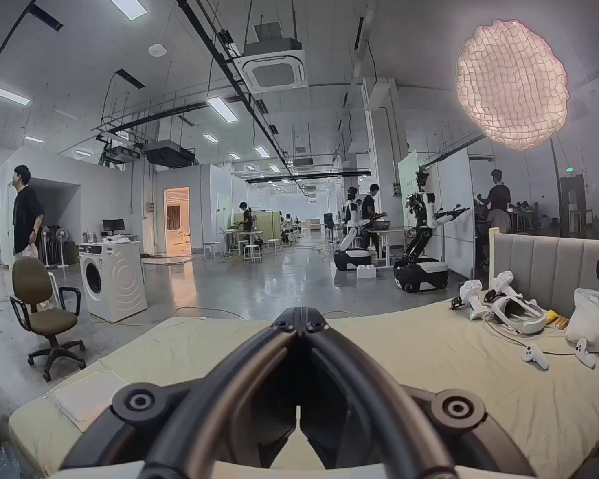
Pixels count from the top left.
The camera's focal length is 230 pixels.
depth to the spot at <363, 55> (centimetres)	353.6
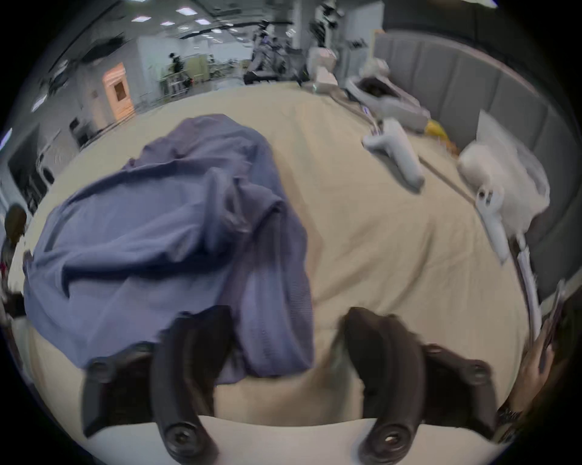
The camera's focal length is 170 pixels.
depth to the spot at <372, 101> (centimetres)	29.8
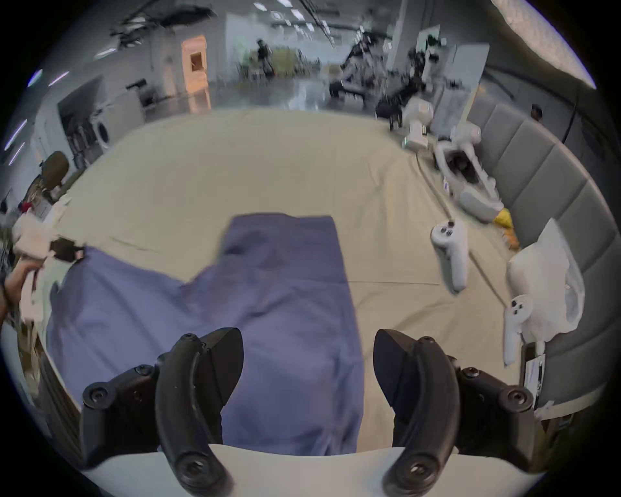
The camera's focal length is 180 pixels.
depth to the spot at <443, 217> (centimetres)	31.8
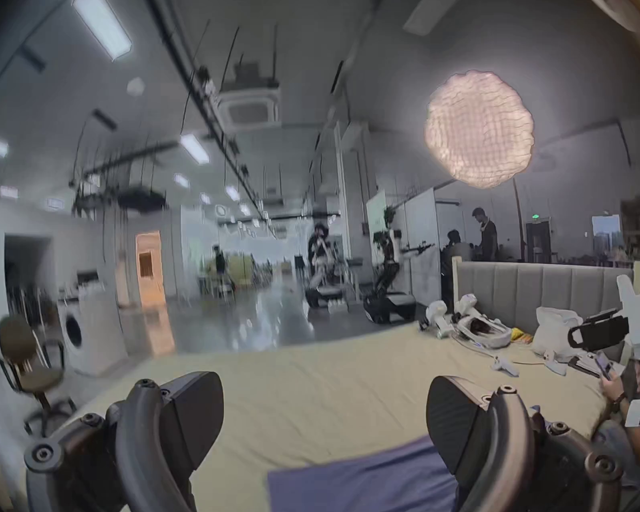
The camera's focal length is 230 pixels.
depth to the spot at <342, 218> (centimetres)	662.1
